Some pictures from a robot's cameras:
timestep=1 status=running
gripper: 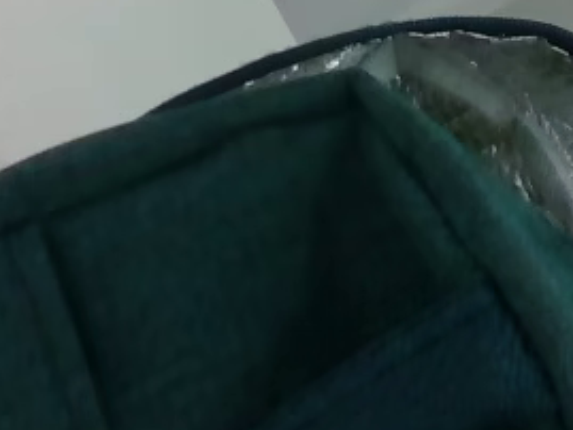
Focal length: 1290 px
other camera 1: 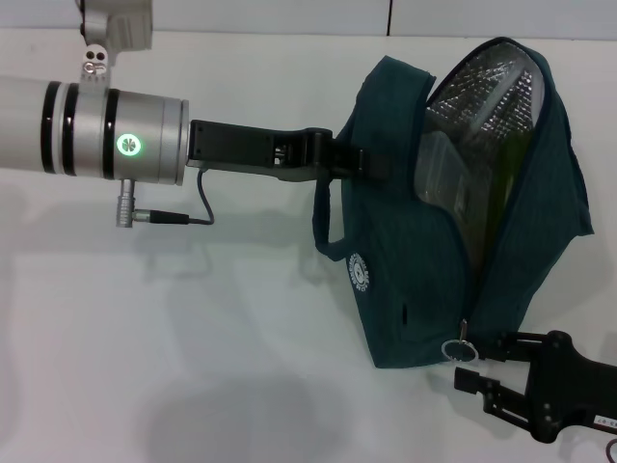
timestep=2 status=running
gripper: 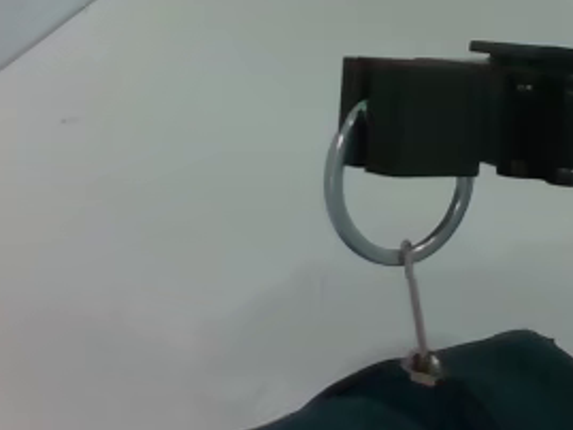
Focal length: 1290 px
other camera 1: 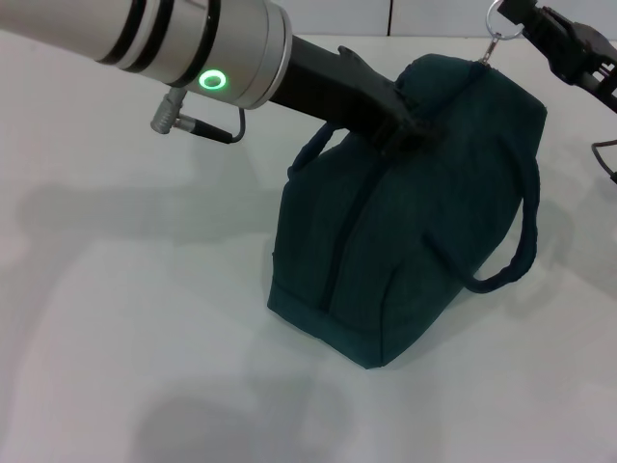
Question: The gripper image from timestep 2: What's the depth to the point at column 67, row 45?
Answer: 60.5 cm or so.

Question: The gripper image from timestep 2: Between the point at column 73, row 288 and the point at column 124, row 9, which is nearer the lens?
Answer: The point at column 73, row 288 is nearer the lens.

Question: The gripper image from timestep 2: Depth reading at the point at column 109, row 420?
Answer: The point at column 109, row 420 sits about 46.1 cm away.

